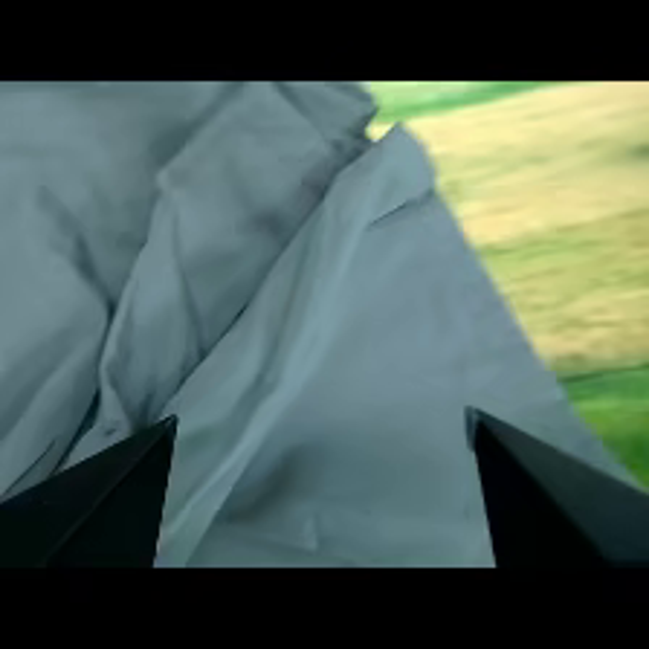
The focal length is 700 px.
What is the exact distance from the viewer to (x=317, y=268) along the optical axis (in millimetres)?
319

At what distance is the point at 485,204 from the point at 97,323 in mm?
197

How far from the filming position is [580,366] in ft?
1.043

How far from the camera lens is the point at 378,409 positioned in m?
0.338

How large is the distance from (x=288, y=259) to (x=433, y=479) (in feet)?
0.423

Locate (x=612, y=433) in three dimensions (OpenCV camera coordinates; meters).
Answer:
(0.143, 0.045, 0.322)

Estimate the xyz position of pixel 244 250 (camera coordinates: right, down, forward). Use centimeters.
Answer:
(-2.7, -4.1, 33.2)

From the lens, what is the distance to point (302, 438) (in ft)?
1.141

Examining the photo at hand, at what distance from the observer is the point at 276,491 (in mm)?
353

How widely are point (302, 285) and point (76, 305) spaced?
0.389ft

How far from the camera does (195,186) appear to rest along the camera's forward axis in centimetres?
32.8

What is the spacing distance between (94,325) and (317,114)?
0.498 ft

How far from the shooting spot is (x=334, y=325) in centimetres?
33.2

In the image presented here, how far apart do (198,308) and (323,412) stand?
0.262 ft

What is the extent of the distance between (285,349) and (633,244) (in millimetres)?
160

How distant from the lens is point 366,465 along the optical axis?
1.133 feet

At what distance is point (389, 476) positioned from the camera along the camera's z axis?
0.345 m

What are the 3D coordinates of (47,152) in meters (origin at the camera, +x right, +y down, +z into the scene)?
(-0.123, -0.089, 0.337)
